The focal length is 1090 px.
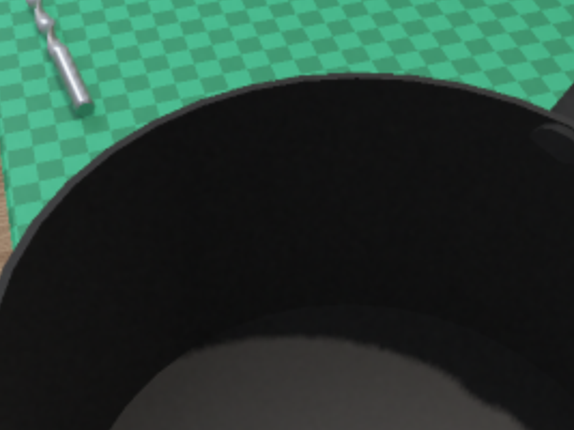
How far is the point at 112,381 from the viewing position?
1.247ft

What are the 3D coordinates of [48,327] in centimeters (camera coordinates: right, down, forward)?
(-7.1, 3.3, 32.5)

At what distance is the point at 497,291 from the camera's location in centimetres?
39.6

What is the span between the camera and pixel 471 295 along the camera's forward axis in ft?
1.328

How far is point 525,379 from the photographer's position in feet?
1.320

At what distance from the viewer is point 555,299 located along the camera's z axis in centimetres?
37.8

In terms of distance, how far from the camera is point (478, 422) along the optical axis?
1.281ft

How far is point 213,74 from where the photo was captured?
53.0 centimetres

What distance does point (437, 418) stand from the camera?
15.42 inches

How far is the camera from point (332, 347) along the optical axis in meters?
0.413
